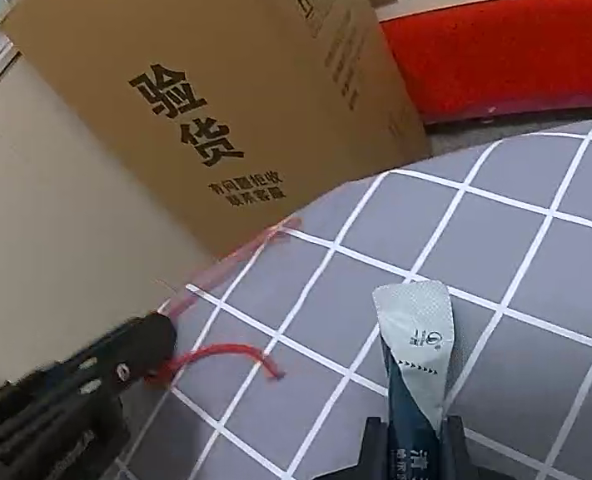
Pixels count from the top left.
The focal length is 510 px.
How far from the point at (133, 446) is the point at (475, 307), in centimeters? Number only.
13.9
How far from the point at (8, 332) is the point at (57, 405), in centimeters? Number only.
73.3
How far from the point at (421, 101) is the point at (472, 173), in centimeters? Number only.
98.6
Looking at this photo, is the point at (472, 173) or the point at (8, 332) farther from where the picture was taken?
point at (8, 332)
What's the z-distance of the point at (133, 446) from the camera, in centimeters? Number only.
18.4
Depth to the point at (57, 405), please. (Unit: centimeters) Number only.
12.4
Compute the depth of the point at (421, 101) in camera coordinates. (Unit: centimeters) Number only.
109.6
